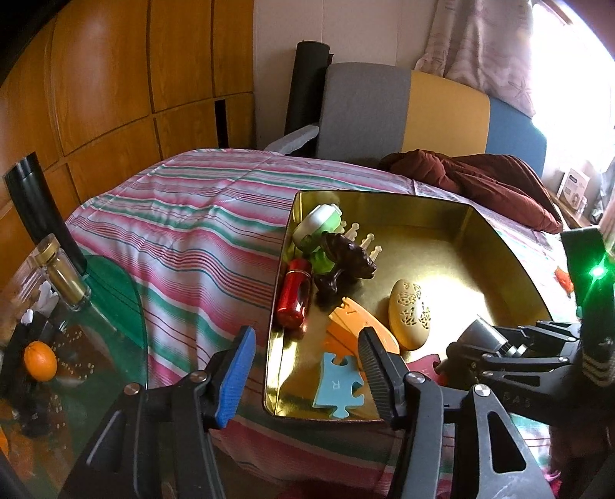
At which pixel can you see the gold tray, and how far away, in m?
[496,245], 0.241 m

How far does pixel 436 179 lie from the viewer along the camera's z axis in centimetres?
45.3

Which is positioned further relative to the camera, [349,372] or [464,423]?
[349,372]

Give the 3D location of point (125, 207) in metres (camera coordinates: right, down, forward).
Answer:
(-0.396, -0.135, 0.396)

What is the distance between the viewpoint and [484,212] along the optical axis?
1.311ft

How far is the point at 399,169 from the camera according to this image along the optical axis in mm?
506

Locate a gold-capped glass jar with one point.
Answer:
(63, 276)

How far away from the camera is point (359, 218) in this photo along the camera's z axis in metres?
0.330

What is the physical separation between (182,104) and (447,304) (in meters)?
1.090

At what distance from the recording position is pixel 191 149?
87.1 centimetres

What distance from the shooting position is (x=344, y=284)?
0.250 m

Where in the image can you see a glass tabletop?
(115, 307)

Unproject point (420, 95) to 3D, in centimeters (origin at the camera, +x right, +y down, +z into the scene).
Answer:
(48.3, -72.6, 70.5)

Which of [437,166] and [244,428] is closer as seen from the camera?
[244,428]

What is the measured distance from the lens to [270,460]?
0.437ft

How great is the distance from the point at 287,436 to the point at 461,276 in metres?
0.270

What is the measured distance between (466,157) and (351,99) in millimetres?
545

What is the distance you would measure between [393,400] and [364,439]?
0.358 feet

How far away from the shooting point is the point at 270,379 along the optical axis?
14.2cm

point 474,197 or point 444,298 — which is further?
point 474,197

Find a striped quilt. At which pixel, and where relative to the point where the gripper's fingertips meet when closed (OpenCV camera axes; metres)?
(191, 238), offset (-0.156, -0.076, 0.168)
